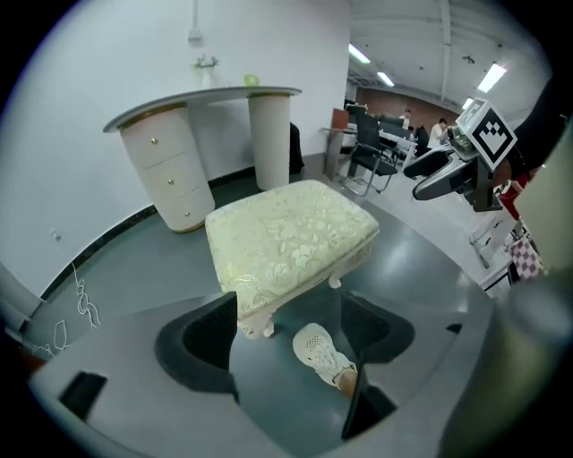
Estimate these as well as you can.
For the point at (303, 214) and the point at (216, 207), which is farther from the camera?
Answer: The point at (216, 207)
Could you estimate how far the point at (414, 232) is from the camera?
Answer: About 36.3 inches
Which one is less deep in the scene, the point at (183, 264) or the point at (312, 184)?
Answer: The point at (312, 184)
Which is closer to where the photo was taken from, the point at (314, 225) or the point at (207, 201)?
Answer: The point at (314, 225)
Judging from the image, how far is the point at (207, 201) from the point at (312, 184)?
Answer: About 32.1 inches
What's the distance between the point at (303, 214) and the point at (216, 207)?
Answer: About 37.7 inches
